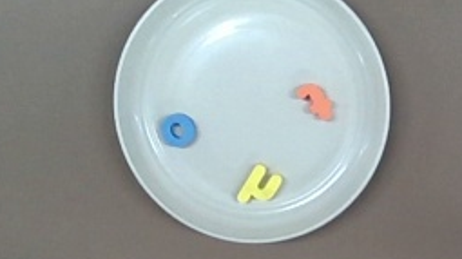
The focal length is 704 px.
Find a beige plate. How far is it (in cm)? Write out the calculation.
Location: (238, 38)
Endpoints: (113, 104), (390, 104)
Span in the image = 390 - 113 = 277 px
Actual span: about 20.0 cm
Distance = focal length * actual span / span in the image = 704 * 20.0 / 277 = 50.8 cm
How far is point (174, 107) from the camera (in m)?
0.525
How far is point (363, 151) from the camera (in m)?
0.521
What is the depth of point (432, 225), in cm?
55.2
